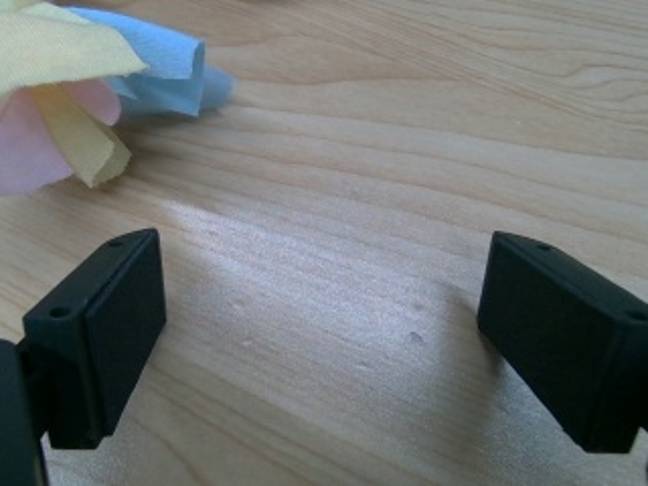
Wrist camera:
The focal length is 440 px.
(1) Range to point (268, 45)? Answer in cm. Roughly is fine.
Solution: 14
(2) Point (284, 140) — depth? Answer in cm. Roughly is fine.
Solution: 13
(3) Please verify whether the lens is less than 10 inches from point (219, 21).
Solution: Yes.
